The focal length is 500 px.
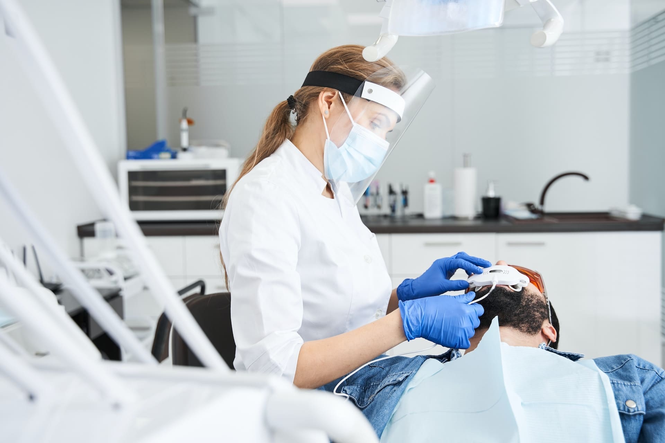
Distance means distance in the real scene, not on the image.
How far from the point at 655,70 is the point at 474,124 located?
988 millimetres

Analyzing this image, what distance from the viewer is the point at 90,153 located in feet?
0.80

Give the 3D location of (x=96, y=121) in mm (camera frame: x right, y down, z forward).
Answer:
(-1404, -595, 2971)

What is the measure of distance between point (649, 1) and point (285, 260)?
9.38 feet

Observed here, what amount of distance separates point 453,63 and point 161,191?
192 cm

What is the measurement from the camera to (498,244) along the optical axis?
2.56 meters

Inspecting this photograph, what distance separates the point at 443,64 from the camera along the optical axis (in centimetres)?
308

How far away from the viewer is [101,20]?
304 cm

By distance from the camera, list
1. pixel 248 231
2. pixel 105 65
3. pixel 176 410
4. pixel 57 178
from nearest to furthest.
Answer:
pixel 176 410 → pixel 248 231 → pixel 57 178 → pixel 105 65

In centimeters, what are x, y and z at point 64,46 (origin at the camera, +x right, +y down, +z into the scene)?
(-143, -94, 267)

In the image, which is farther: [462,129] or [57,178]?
[462,129]

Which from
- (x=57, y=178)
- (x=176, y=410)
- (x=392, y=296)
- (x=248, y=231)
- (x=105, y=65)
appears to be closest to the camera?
(x=176, y=410)

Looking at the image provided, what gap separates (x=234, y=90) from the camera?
3.24 metres

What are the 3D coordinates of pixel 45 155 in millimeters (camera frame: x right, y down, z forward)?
(-1444, -334, 2510)

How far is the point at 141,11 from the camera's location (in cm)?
320

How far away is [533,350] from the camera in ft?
3.37

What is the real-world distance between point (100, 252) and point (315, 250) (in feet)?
6.12

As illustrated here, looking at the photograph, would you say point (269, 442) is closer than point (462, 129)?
Yes

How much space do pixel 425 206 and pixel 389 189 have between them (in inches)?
10.3

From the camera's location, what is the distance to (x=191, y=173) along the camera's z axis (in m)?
2.84

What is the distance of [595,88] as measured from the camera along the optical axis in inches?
118

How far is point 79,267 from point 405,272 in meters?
1.58

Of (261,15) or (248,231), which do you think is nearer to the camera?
(248,231)
